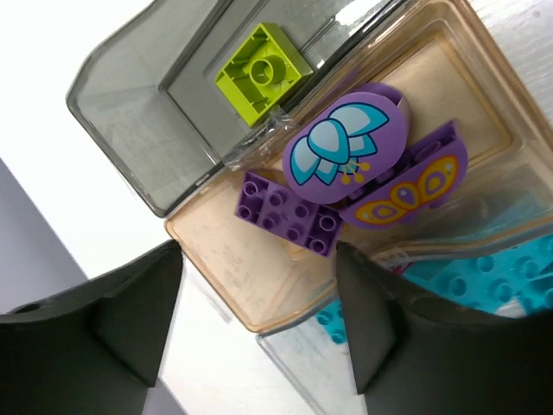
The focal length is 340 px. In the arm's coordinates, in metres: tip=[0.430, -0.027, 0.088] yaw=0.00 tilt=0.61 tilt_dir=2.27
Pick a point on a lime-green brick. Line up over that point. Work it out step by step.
Lime-green brick: at (268, 65)
Going straight down, the gripper lands at: (298, 206)
Offset right in the image: about -0.020 m
Offset up in the image: about 0.073 m
Image right, in the arm's axes = (cos(yaw), sin(yaw)) = (cos(0.00), sin(0.00)) = (1.000, 0.000)
Image up, in the arm's axes = (-sin(yaw), cos(yaw)) = (0.000, 1.000)
Move = offset right * image right + offset up * image up = -0.020 * (1.000, 0.000) + 0.073 * (0.000, 1.000) = (-0.020, 0.073) m
New position = tip + move = (0.430, -0.027) + (-0.020, 0.073) = (0.410, 0.046) m
Length of the move = sqrt((-0.020)^2 + 0.073^2) = 0.076 m
Already lined up (within 0.02 m)? 0.076 >= 0.02, so no
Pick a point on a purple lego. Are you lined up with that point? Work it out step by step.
Purple lego: at (270, 205)
Going straight down, the gripper lands at: (298, 206)
Offset right in the image: about -0.017 m
Offset up in the image: about -0.002 m
Image right, in the arm's axes = (cos(yaw), sin(yaw)) = (cos(0.00), sin(0.00)) = (1.000, 0.000)
Image up, in the arm's axes = (-sin(yaw), cos(yaw)) = (0.000, 1.000)
Move = offset right * image right + offset up * image up = -0.017 * (1.000, 0.000) + (-0.002) * (0.000, 1.000) = (-0.017, -0.002) m
New position = tip + move = (0.430, -0.027) + (-0.017, -0.002) = (0.413, -0.029) m
Length of the move = sqrt((-0.017)^2 + (-0.002)^2) = 0.017 m
Lined up (within 0.02 m)? 0.017 < 0.02, so yes
